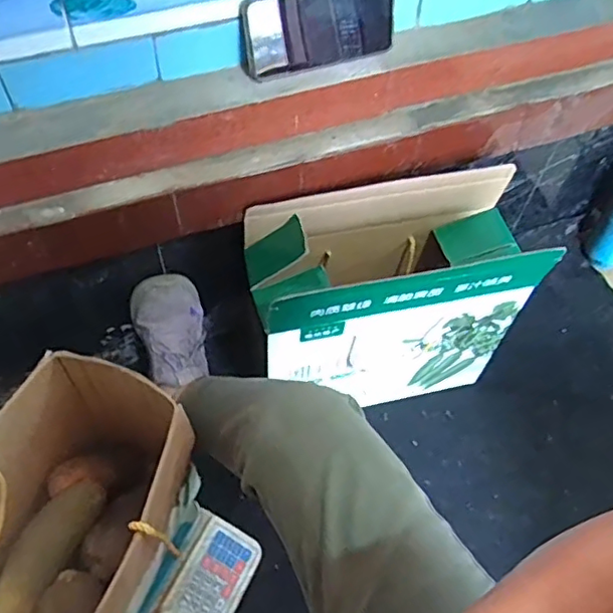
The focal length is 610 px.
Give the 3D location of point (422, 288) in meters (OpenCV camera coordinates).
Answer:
(0.132, -0.017, 0.701)

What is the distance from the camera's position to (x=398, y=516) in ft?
1.552

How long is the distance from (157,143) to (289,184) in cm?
15.7

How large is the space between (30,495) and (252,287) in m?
0.349

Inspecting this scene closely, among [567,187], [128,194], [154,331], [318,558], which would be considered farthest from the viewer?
[567,187]

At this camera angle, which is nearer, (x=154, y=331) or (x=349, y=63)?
(x=349, y=63)

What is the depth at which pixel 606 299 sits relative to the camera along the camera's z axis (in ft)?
3.521

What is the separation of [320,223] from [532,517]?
0.523 metres

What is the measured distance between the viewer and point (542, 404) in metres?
0.967

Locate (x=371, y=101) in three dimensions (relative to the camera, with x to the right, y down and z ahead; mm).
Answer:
(71, -224, 702)

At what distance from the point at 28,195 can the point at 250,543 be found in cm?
51.0

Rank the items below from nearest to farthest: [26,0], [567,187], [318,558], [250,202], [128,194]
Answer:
[318,558]
[26,0]
[128,194]
[250,202]
[567,187]

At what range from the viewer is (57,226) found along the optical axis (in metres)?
0.645

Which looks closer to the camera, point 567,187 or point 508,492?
point 508,492

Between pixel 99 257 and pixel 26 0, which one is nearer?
pixel 26 0

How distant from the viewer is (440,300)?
74.4 centimetres

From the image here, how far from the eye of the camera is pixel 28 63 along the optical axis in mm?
580

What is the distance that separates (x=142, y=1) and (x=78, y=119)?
127mm

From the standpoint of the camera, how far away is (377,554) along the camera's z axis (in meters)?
0.458

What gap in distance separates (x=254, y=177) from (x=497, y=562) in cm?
62.6

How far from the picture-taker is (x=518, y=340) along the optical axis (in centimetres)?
101.3

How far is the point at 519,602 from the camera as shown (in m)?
0.308

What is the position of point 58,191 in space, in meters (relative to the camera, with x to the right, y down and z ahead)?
(-0.257, -0.117, 0.637)
